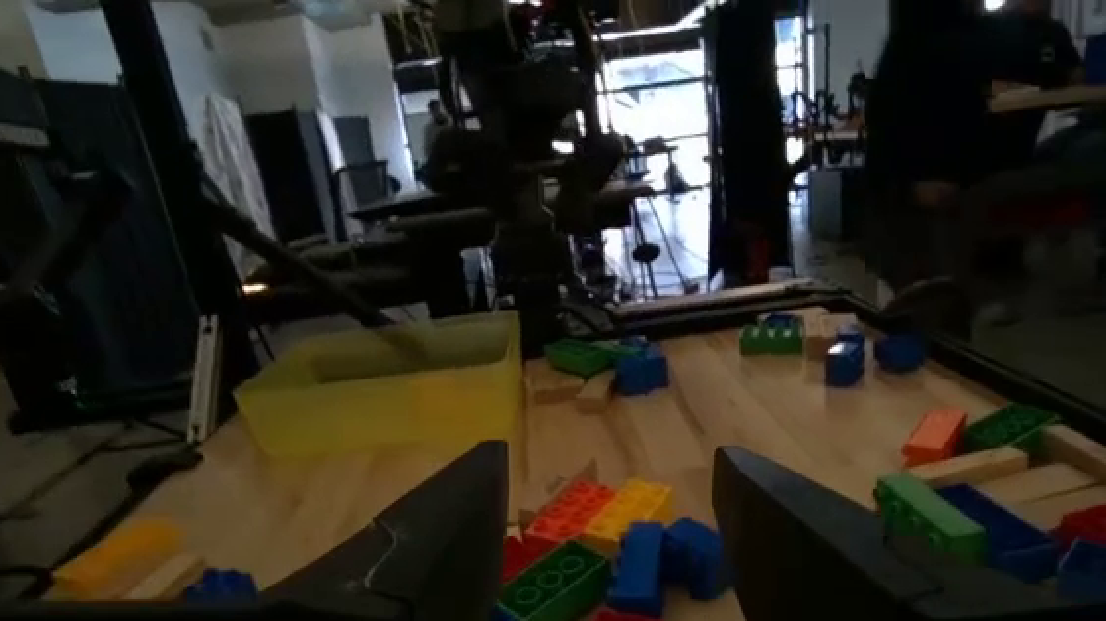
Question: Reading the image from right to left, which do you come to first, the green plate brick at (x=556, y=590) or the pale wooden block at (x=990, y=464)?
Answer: The pale wooden block

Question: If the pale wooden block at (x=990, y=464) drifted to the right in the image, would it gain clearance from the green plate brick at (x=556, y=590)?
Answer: Yes

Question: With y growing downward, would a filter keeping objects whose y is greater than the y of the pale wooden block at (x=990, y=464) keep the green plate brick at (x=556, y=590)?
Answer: Yes

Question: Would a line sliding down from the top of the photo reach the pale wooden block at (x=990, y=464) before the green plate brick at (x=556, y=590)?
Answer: Yes

